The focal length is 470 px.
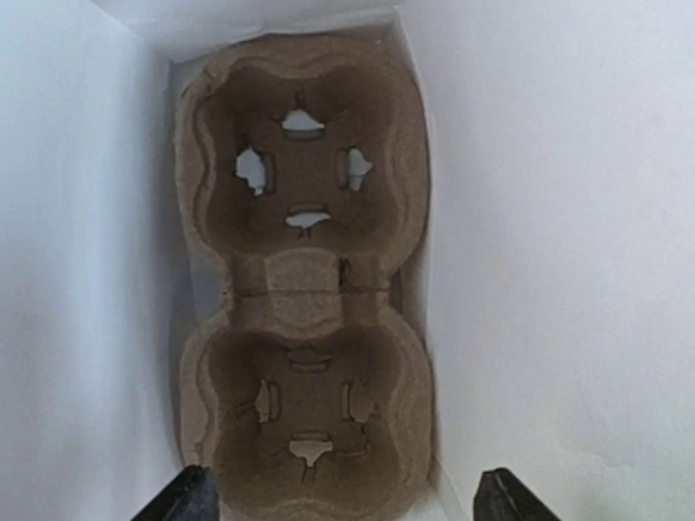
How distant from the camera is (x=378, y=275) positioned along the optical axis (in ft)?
0.600

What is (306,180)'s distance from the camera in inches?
8.28

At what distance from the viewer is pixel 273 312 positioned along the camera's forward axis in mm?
181

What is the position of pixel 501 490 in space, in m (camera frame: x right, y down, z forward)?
(0.031, 0.046, 0.083)

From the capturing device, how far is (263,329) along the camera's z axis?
0.593 feet

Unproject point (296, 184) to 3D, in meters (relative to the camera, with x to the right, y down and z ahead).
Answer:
(-0.023, -0.034, 0.210)

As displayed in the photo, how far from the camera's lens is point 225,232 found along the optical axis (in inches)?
7.32

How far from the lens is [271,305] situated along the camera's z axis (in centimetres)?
18.1

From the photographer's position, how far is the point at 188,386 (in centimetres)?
17.4

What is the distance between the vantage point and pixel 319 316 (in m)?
0.182

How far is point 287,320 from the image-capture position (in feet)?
0.595
